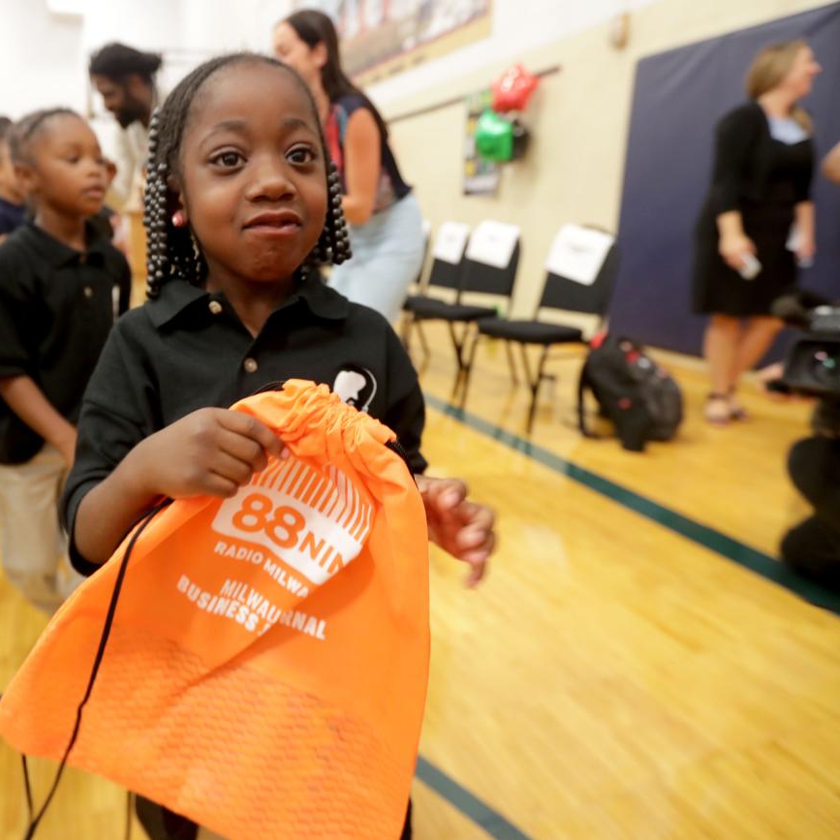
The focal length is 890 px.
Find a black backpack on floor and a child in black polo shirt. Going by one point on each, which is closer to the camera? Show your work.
Black backpack on floor: pixel (631, 391), depth ≈ 309.7 cm
Child in black polo shirt: pixel (44, 340), depth ≈ 151.2 cm
Depths: 151.2 < 309.7
Answer: child in black polo shirt
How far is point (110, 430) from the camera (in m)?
0.936
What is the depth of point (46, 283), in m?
1.506
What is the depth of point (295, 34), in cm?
187.7
